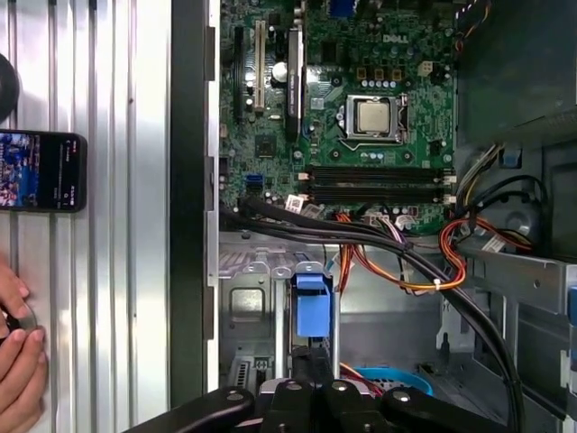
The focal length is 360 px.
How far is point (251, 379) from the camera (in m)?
0.32
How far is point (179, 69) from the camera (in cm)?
20.0
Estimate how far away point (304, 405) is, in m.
0.10
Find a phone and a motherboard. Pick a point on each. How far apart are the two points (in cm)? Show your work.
Phone: pixel (42, 164), depth ≈ 34.8 cm
Motherboard: pixel (337, 87), depth ≈ 36.0 cm
Gap across the image ≈ 30.3 cm
Depth gap = 36.0 - 34.8 = 1.2 cm
Straight-line distance = √(gap across the image² + depth gap²) = √(30.3² + 1.2²) = 30.3 cm
